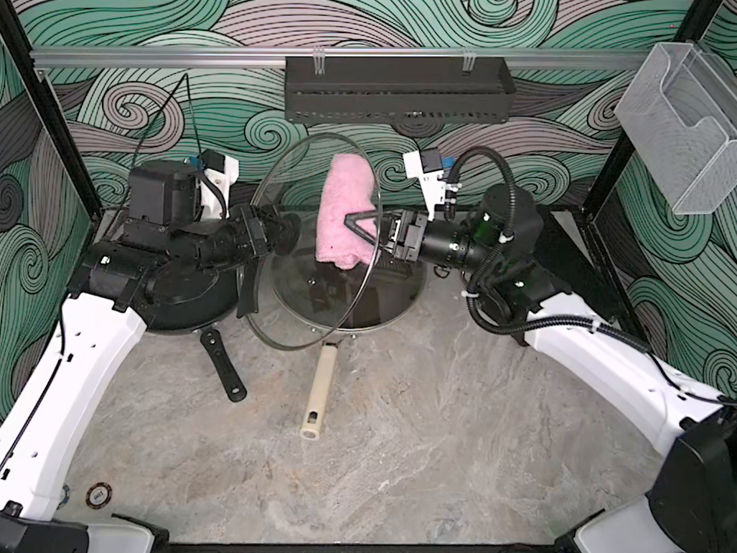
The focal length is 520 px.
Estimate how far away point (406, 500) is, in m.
0.82
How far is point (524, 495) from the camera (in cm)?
82.6
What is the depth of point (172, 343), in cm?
99.9
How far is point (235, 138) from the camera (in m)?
1.14
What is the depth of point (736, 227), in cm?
85.2
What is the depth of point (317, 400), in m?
0.82
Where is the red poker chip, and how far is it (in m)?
(98, 495), 0.826 m
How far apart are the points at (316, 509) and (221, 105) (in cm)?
78.3
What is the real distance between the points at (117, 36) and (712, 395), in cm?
102.4
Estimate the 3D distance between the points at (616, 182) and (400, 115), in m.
0.60
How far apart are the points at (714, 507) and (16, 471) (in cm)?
55.2
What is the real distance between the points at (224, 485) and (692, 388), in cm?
66.2
